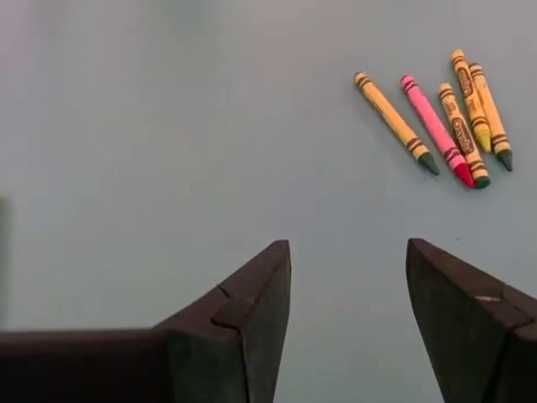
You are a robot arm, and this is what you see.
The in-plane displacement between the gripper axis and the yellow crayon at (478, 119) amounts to 89 millimetres to the right and 25 millimetres up.
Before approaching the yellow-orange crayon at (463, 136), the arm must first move 77 millimetres to the right and 16 millimetres up.
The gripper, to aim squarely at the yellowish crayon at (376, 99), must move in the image up.
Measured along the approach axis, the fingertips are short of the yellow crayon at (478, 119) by 126 millimetres.
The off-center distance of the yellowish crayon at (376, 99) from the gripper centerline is 29 millimetres to the right.
